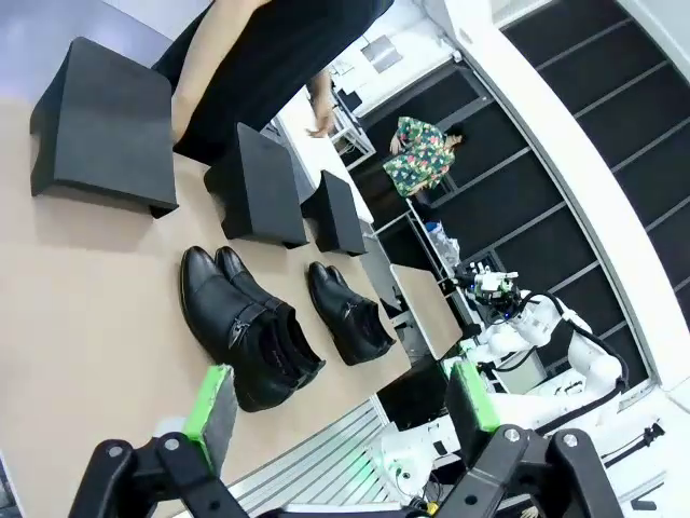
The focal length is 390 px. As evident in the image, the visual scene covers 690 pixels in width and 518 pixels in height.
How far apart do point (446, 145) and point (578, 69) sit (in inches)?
103.26

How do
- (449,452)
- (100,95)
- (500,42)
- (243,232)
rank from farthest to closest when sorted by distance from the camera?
1. (500,42)
2. (449,452)
3. (243,232)
4. (100,95)

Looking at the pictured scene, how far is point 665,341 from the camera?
3383 millimetres

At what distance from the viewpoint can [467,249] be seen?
503.5 cm

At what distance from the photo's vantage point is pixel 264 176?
802mm

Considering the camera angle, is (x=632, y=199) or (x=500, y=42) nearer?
(x=632, y=199)

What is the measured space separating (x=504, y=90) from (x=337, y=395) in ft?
16.347

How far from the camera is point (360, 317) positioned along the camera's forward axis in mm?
892

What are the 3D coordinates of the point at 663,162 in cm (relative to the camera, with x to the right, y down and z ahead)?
(391.8, -125.7, 353.1)

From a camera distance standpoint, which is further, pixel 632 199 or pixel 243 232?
pixel 632 199

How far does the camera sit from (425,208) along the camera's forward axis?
528.3 cm

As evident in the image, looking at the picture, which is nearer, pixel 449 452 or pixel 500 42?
pixel 449 452

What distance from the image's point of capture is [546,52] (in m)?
4.170

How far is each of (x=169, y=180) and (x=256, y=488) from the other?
1.794 ft

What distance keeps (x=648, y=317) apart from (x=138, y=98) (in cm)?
496.1

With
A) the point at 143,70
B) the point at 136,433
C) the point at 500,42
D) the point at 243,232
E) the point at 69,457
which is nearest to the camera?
the point at 69,457

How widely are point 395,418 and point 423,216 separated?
3552 mm

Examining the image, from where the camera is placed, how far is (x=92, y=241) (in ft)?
1.467

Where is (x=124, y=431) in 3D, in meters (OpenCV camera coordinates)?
(-0.243, 0.183, 0.357)

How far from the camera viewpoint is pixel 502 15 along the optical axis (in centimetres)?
437.3

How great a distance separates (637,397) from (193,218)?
5.083 m

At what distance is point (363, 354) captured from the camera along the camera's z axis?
2.837ft

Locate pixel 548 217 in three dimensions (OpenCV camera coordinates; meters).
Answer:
(2.600, -0.605, 4.506)
